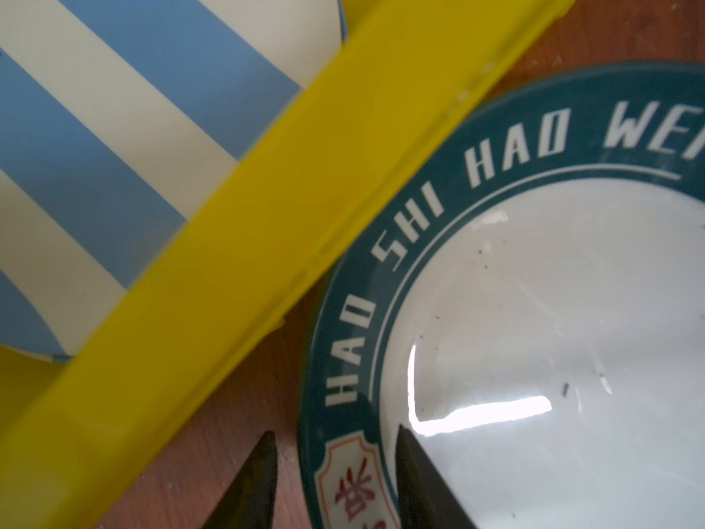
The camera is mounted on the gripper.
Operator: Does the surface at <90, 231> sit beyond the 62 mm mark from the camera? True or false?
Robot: True
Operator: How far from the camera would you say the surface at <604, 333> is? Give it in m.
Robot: Approximately 0.110 m
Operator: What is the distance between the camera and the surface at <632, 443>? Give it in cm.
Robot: Approximately 10.9 cm
